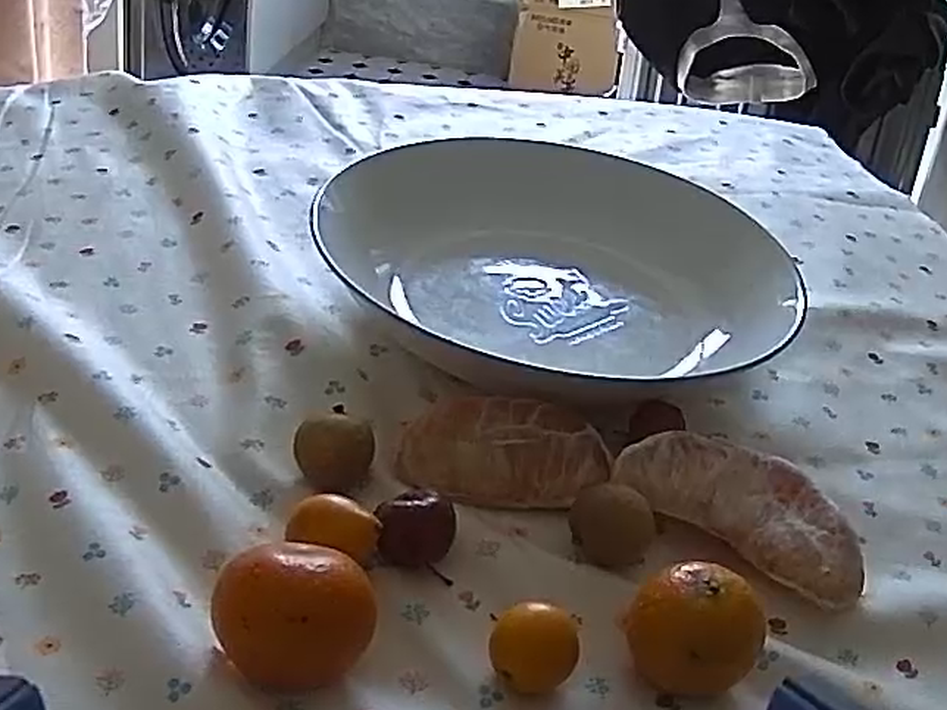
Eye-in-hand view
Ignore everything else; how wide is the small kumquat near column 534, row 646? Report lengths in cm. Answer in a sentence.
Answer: The width of the small kumquat near column 534, row 646 is 2.5 cm.
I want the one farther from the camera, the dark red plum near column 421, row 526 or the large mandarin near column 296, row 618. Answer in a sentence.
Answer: Of the dark red plum near column 421, row 526 and the large mandarin near column 296, row 618, the one sitting further away is the dark red plum.
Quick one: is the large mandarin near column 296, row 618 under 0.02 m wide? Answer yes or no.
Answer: No.
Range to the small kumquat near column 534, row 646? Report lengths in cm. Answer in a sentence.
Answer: The distance between the lens and the small kumquat near column 534, row 646 is 29.5 cm.
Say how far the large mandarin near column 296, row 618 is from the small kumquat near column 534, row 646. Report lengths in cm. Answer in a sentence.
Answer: The straight-line distance between the large mandarin near column 296, row 618 and the small kumquat near column 534, row 646 is 6.6 cm.
